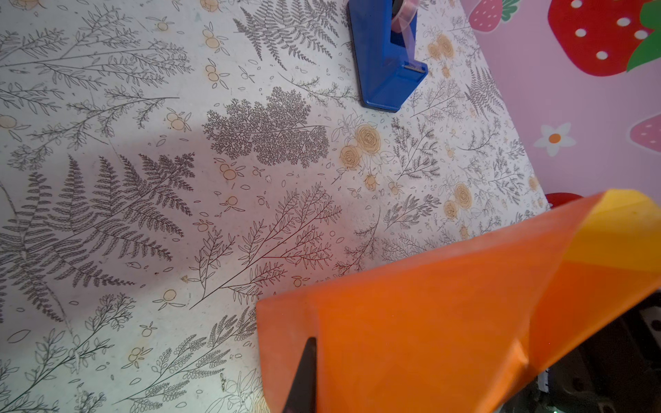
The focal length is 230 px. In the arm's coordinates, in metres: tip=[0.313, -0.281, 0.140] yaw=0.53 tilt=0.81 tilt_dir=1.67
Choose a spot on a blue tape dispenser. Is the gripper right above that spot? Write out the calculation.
Blue tape dispenser: pixel (391, 73)
Where the gripper would land: (265, 315)
Offset right in the image: about 0.122 m
Offset up in the image: about 0.239 m
Image right, in the arm's axes = (cos(yaw), sin(yaw)) = (cos(0.53), sin(0.53)) = (0.863, 0.506)
Image up, in the arm's axes = (-sin(yaw), cos(yaw)) = (-0.506, 0.863)
Move = offset right * image right + offset up * image up = 0.122 * (0.863, 0.506) + 0.239 * (-0.506, 0.863) = (-0.016, 0.268) m
Target = tip + move = (0.313, -0.281) + (-0.016, 0.268) = (0.297, -0.013) m
Length of the move = sqrt((-0.016)^2 + 0.268^2) = 0.268 m
Lined up (within 0.02 m)? 0.268 >= 0.02, so no
